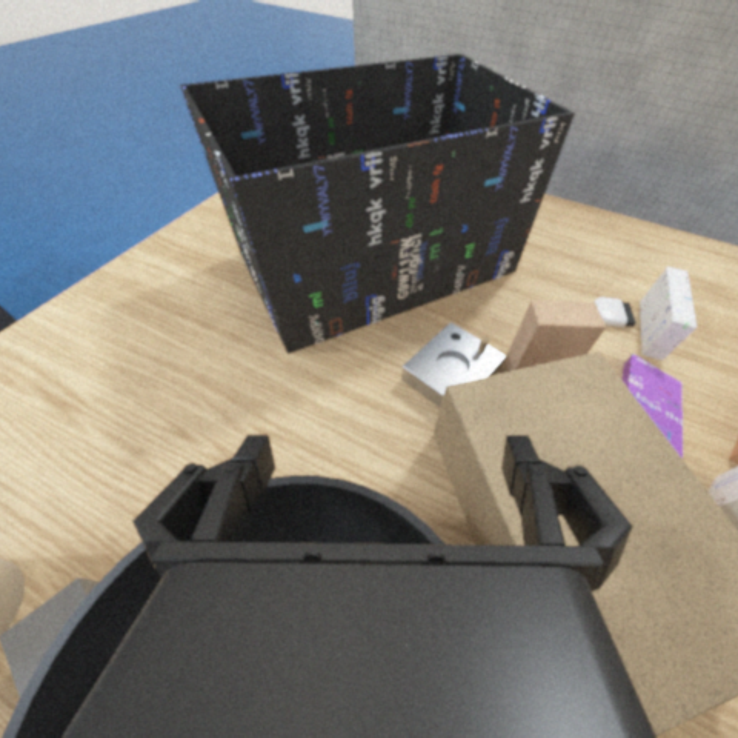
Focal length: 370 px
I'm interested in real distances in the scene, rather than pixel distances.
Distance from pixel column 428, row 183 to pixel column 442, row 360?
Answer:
135 mm.
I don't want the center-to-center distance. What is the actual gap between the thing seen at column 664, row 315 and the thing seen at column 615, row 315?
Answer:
8 mm.
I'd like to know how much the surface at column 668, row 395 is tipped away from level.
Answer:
16 deg.
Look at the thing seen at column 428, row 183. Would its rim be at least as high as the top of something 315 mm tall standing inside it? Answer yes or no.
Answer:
No.
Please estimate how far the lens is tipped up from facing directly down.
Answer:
36 deg.
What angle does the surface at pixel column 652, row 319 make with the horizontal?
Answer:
90 deg.
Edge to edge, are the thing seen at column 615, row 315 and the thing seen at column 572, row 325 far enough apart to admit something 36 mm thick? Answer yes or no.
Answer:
Yes.
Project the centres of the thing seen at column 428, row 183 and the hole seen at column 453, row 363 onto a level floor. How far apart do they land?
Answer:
166 mm.
